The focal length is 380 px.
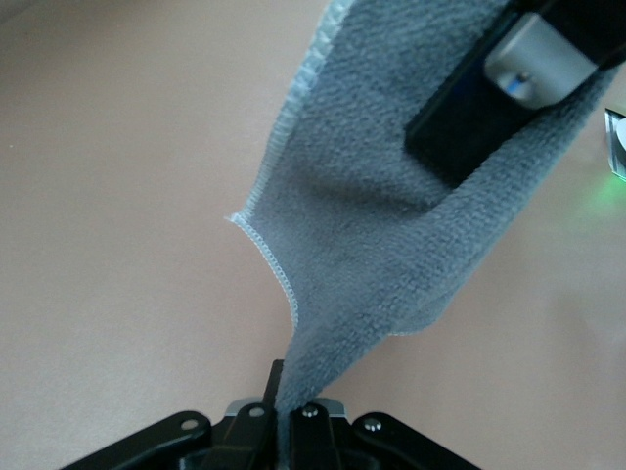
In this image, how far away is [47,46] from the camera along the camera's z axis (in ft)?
1.49

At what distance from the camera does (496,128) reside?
0.321 ft

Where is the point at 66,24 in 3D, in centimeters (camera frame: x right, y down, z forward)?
(-31.7, -27.2, 47.8)

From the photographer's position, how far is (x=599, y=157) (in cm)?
67.8

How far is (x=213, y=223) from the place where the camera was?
410mm

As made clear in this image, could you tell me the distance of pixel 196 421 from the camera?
11.0 centimetres

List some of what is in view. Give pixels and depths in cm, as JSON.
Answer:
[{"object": "towel", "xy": [391, 196], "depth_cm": 12.0}]

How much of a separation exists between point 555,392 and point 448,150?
0.46 meters

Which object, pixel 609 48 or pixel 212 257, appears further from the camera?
pixel 212 257

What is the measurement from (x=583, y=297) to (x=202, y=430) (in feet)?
1.86

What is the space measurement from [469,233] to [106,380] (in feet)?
1.08

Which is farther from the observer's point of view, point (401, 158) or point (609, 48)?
point (401, 158)

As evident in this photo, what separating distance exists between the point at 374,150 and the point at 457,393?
0.37 meters

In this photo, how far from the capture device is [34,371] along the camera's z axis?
30.6cm

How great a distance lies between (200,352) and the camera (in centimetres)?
34.8

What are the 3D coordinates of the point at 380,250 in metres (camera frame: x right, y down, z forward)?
(0.021, 0.004, 0.125)

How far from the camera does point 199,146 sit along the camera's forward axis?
44.9 centimetres

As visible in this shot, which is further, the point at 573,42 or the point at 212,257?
the point at 212,257
